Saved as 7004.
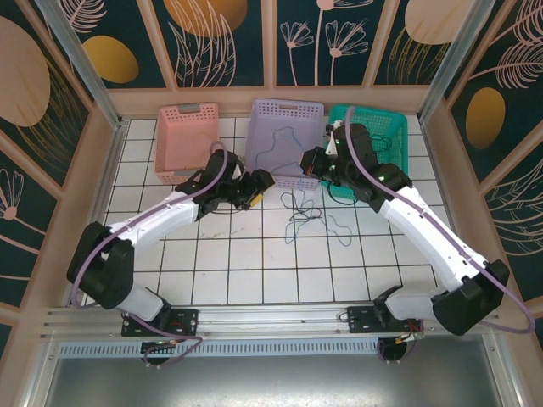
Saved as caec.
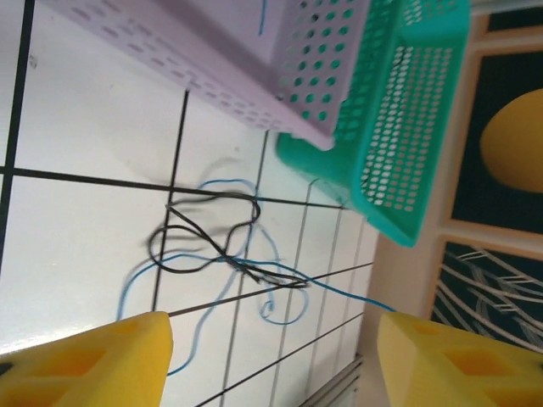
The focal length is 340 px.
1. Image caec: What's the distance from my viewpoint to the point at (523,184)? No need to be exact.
~569 mm
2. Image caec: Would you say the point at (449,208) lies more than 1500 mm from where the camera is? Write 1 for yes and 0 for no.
0
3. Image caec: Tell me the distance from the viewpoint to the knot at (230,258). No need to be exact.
~313 mm
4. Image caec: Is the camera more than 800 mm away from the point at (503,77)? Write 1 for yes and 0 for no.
0
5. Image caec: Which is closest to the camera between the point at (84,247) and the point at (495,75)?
The point at (84,247)
